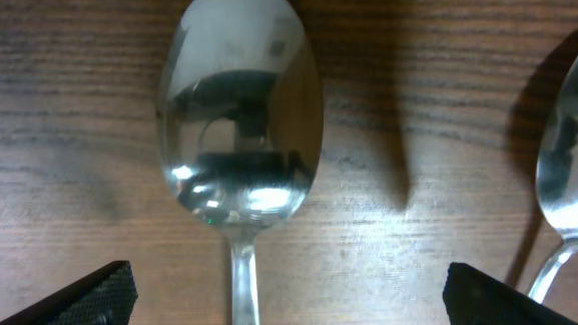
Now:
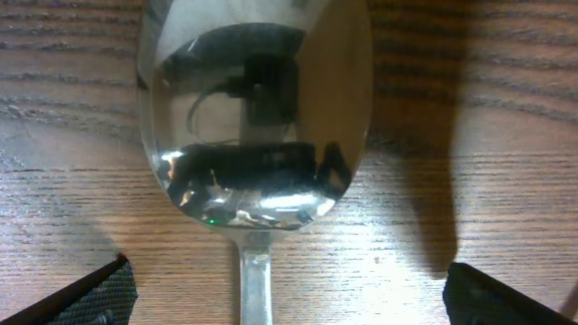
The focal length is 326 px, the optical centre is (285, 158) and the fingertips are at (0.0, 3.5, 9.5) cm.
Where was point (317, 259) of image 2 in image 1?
[294, 253]
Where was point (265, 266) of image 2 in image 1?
[251, 256]
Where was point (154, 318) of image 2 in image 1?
[161, 307]
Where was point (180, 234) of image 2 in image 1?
[183, 233]
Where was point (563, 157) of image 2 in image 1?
[480, 170]
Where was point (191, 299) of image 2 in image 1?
[192, 289]
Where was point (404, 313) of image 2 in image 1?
[369, 299]
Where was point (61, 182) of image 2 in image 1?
[91, 191]
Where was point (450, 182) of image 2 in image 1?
[395, 189]
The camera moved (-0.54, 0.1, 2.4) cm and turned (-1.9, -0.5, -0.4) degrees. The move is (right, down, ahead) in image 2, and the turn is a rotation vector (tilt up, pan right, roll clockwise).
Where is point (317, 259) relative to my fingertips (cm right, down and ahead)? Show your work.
In image 1: (294, 253)
Lens distortion: small
Without the rotation = (294, 253) rotated by (1.9, 0.5, 0.4) degrees = (296, 241)
Parallax in x = 296 - 317 = -21 px
Pixels from centre = 296 - 285 = 11 px
Depth = (focal length * move right - pixels from centre * move ahead) / parallax = (326 * (-0.54) - 11 * 2.4) / (-21) = (-176.04 - 26.4) / (-21) = -202.44 / (-21) = 9.6 cm
Right of the camera = (x - centre x) * depth / focal length = (317 - 285) * 9.6 / 326 = 0.9 cm
Down from the camera = (y - centre y) * depth / focal length = (259 - 158) * 9.6 / 326 = 3.0 cm
From the fingertips = (right, down, depth) - fingertips = (0.9, 3.0, 9.6) - (0.0, 3.5, 9.5) = (0.9, -0.5, 0.1) cm
If I closed now, would that point be between the fingertips? yes
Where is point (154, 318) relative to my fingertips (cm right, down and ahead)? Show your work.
In image 1: (161, 307)
Lens distortion: small
Without the rotation = (161, 307) rotated by (1.9, 0.5, 0.4) degrees = (165, 293)
Parallax in y = 293 - 318 = -25 px
Pixels from centre = 293 - 158 = 135 px
Depth = (focal length * move down - pixels from centre * move ahead) / parallax = (326 * 0.1 - 135 * 2.4) / (-25) = (32.6 - 324) / (-25) = -291.4 / (-25) = 11.7 cm
Right of the camera = (x - centre x) * depth / focal length = (154 - 285) * 11.7 / 326 = -4.7 cm
Down from the camera = (y - centre y) * depth / focal length = (318 - 158) * 11.7 / 326 = 5.7 cm
From the fingertips = (right, down, depth) - fingertips = (-4.7, 5.7, 11.7) - (0.0, 3.5, 9.5) = (-4.7, 2.2, 2.2) cm
If I closed now, would that point be between the fingertips? no
